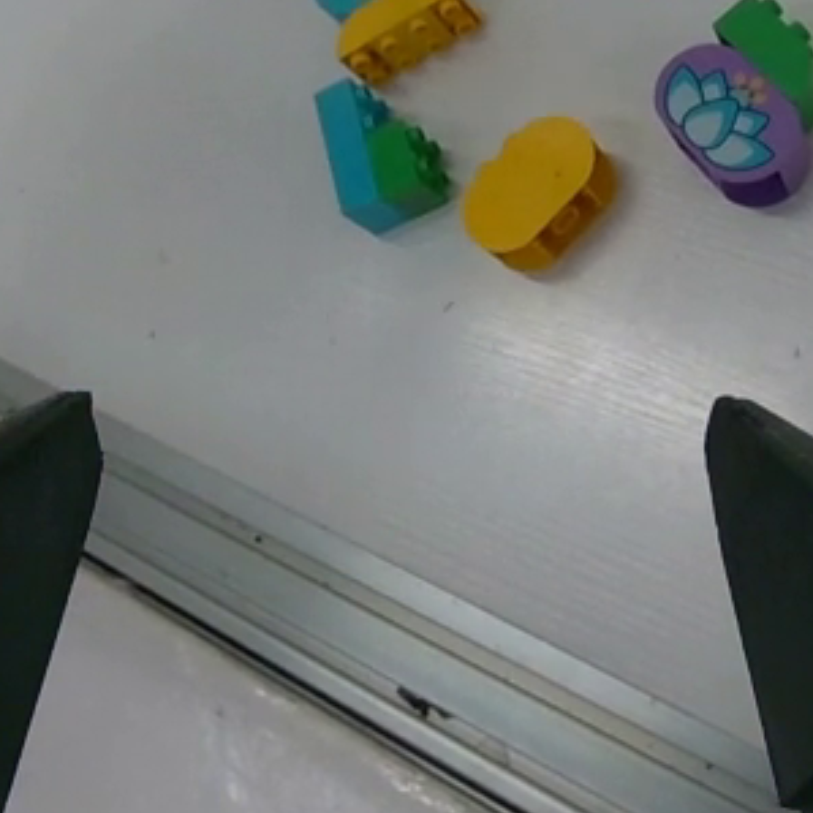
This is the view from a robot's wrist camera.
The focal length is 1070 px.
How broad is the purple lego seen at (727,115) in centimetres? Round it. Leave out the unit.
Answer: 4
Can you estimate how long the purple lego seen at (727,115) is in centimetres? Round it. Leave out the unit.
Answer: 7
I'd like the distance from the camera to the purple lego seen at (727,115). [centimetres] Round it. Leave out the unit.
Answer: 40
